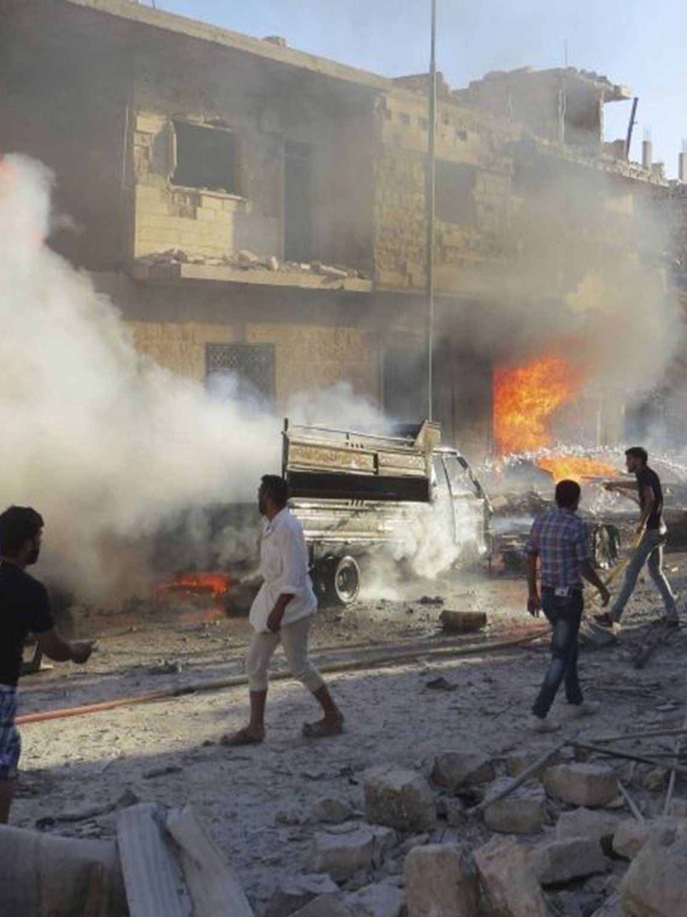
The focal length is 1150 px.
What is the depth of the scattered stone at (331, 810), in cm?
591.8
